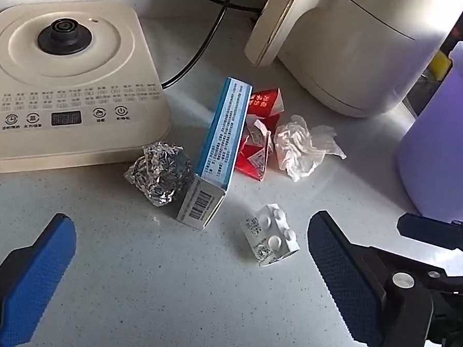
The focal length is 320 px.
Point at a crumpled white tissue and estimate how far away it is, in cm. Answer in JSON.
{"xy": [305, 146], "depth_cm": 29.8}
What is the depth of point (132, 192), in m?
0.239
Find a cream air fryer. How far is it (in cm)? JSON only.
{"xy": [372, 4], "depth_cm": 26.4}
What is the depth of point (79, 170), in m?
0.239
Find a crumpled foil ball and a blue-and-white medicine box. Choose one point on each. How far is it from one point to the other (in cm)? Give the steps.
Crumpled foil ball: at (160, 175), depth: about 21.0 cm
Blue-and-white medicine box: at (217, 146), depth: about 20.5 cm
Offset across the image: about 4.2 cm
Depth offset = 21.0 - 20.5 = 0.5 cm
Distance = sqrt(offset across the image^2 + depth offset^2) = sqrt(4.2^2 + 0.5^2) = 4.2 cm
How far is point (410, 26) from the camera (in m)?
0.257
